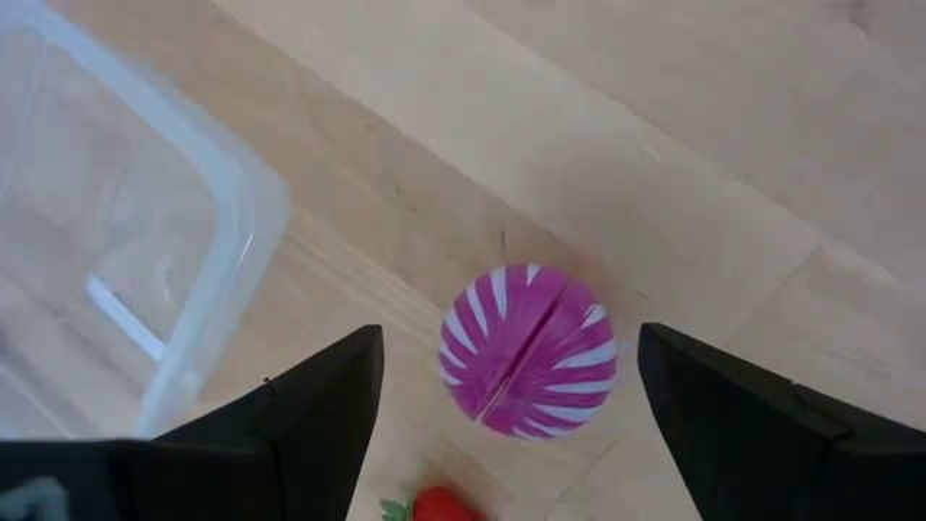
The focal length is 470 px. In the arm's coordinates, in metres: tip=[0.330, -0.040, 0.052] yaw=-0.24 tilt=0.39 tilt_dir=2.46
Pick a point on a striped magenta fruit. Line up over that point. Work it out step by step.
Striped magenta fruit: pixel (528, 352)
Going straight down, the gripper lands at: (531, 315)
Gap right in the picture ~ -0.001 m
Gap up in the picture ~ -0.010 m
Picture right, in the arm's axes = (cos(yaw), sin(yaw)) = (cos(-0.24), sin(-0.24)) = (0.971, -0.238)
Picture up, in the arm's axes = (-sin(yaw), cos(yaw)) = (0.238, 0.971)
Move = gap right * picture right + gap up * picture up = -0.001 * (0.971, -0.238) + (-0.010) * (0.238, 0.971) = (-0.003, -0.009) m
Target = tip + move = (0.330, -0.040) + (-0.003, -0.009) = (0.327, -0.049) m
Length of the move = sqrt((-0.003)**2 + (-0.009)**2) = 0.009 m
Already lined up (within 0.02 m)? 0.009 < 0.02, so yes
